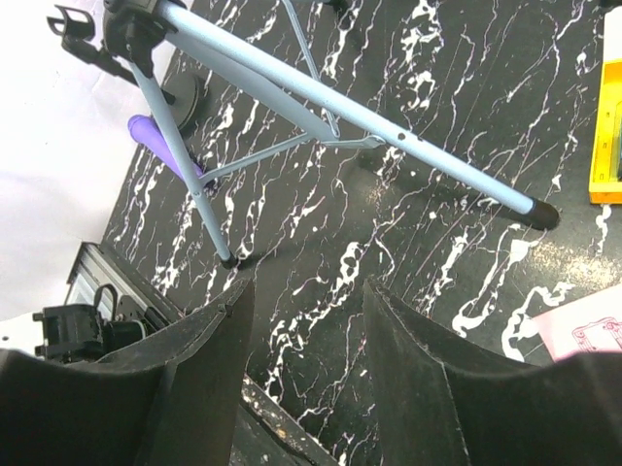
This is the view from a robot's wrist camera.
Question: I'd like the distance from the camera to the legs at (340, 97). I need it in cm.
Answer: 24.7 centimetres

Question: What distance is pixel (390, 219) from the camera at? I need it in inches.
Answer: 15.2 inches

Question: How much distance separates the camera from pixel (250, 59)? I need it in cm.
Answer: 23.1 centimetres

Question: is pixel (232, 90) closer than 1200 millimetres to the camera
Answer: yep

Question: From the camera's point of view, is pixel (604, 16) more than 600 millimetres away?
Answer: nope

